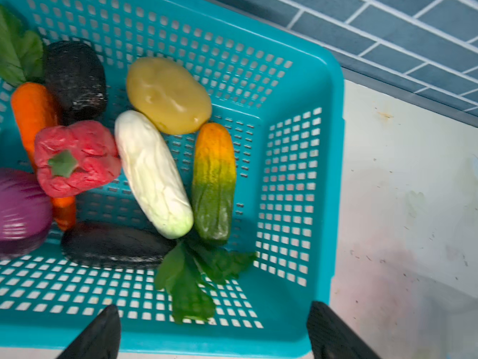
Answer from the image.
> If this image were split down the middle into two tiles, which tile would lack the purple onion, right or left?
right
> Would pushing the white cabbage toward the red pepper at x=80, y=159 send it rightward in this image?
no
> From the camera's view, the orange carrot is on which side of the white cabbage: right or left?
left
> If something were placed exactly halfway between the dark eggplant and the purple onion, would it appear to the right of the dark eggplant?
no
